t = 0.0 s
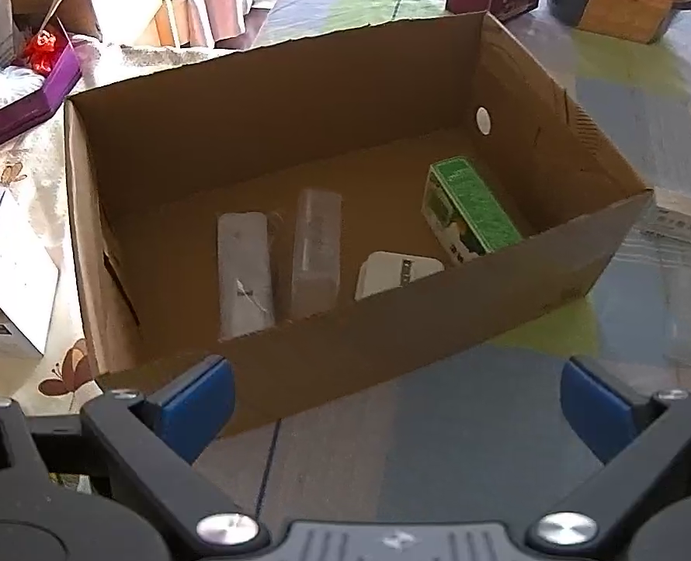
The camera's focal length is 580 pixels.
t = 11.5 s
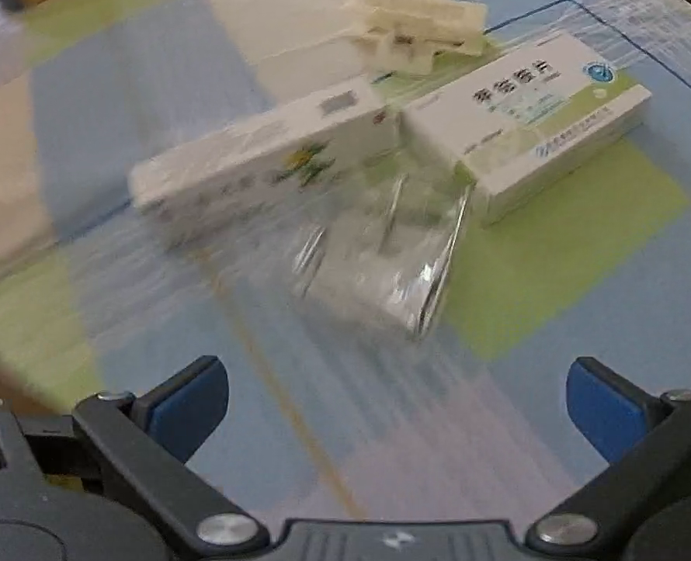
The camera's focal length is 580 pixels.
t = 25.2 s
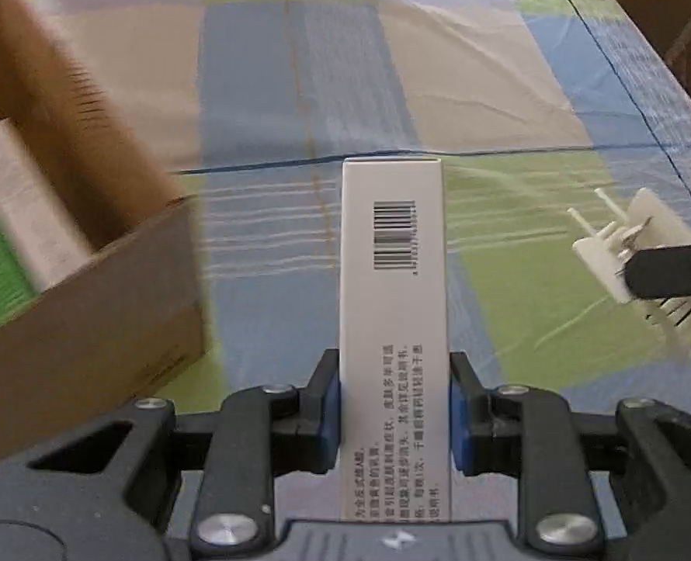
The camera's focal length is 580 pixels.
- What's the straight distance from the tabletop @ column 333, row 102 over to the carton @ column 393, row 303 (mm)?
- 283 mm
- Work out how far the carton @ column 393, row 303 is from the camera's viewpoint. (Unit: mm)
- 128 mm
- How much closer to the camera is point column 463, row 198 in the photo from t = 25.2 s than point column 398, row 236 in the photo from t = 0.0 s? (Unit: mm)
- 102 mm
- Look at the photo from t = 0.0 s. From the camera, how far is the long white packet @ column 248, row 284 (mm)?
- 408 mm
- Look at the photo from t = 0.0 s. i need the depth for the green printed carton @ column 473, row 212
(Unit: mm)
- 399 mm
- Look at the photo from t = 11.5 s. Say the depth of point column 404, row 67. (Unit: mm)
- 321 mm
